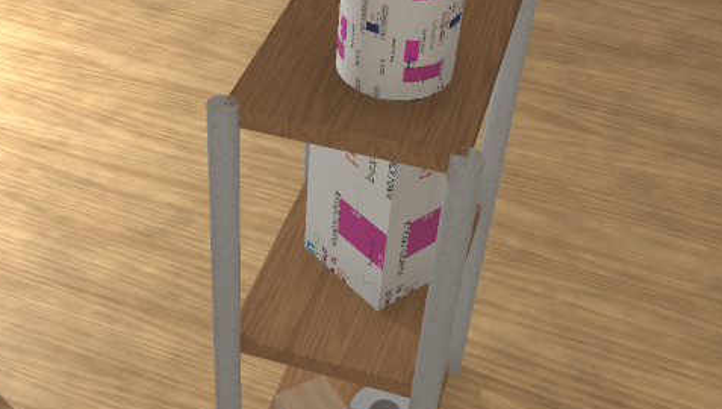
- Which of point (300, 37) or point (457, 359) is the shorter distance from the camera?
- Point (300, 37)
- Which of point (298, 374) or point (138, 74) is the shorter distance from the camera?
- Point (298, 374)
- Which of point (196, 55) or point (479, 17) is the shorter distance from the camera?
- Point (479, 17)
